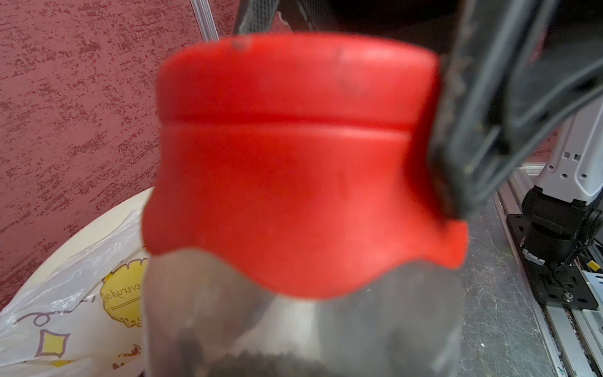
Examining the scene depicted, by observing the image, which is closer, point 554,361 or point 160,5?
point 554,361

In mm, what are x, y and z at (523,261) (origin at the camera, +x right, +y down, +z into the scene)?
(399, 122, 492)

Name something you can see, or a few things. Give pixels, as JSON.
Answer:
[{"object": "jar", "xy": [301, 322]}]

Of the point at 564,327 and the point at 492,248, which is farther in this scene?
the point at 492,248

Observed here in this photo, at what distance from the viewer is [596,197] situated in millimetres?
366

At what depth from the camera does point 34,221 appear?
0.410 meters

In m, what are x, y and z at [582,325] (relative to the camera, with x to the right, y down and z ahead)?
(0.412, 0.188, 0.404)

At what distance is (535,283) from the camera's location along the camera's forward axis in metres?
0.451

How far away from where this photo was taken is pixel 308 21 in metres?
0.107

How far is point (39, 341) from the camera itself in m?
0.192

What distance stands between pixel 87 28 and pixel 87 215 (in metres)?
0.322

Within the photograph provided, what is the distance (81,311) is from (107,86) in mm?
448

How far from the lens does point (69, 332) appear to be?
20.9 cm

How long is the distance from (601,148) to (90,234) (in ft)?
1.993

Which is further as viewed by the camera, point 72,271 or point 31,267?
point 31,267

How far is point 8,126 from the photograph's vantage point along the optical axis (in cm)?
37.6

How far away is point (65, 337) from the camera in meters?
0.205

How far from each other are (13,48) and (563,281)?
0.915 metres
